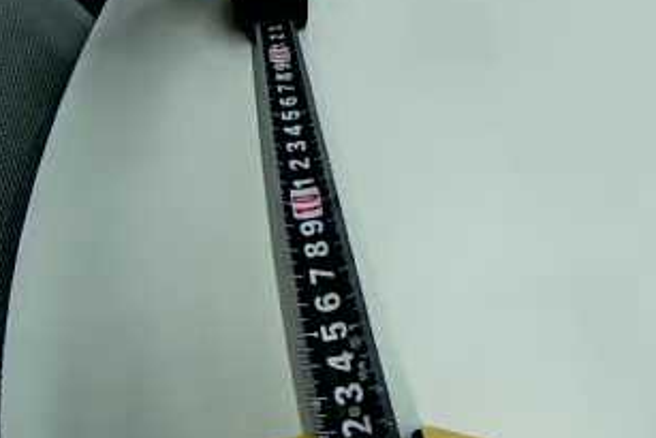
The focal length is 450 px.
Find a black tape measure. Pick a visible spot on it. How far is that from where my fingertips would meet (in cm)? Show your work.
Where the fingertips would meet: at (383, 429), depth ≈ 12.5 cm
Black tape measure: at (334, 357), depth ≈ 12.6 cm
Forward = object depth − fingertip depth = 12.6 − 12.5 = 0.1 cm
Right of the fingertips ≈ -1.4 cm
Down from the fingertips ≈ -2.3 cm
Total distance = √(forward² + right² + down²) = √(0.1² + (-1.4)² + (-2.3)²) = 2.7 cm
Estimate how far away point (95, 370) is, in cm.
14.1
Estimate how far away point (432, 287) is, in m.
0.155
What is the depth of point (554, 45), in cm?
23.3
